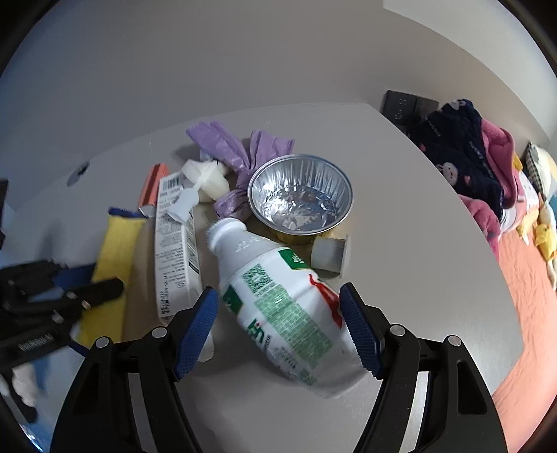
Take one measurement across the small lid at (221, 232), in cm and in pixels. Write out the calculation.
Real size ~ 2.9 cm
Endpoints: (207, 243), (239, 220)
Size in the image = sqrt((239 - 207)**2 + (243 - 220)**2) = 39 px
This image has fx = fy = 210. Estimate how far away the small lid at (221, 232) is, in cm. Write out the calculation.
Depth = focal length * real size / size in the image = 210 * 2.9 / 39 = 15.6 cm
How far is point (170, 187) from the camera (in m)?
0.179
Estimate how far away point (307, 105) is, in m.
0.325
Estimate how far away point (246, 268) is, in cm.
11.8
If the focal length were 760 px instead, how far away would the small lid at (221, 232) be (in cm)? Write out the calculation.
Depth = focal length * real size / size in the image = 760 * 2.9 / 39 = 56.5 cm
